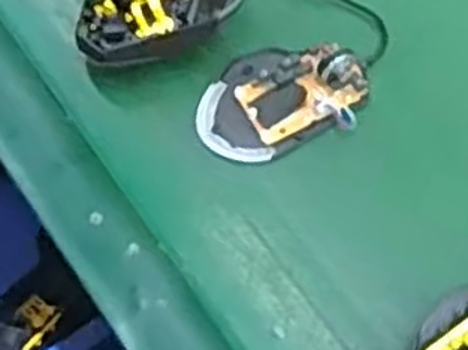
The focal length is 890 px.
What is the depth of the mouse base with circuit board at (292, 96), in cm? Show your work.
Edge pixels: (197, 136), (364, 65)
Physical size ≈ 11.7 cm
Apparent size = √((364 - 197)² + (136 - 65)²) = 181 px
Distance from the camera = focal length · physical size / apparent size = 890 · 11.7 / 181 = 57.5 cm
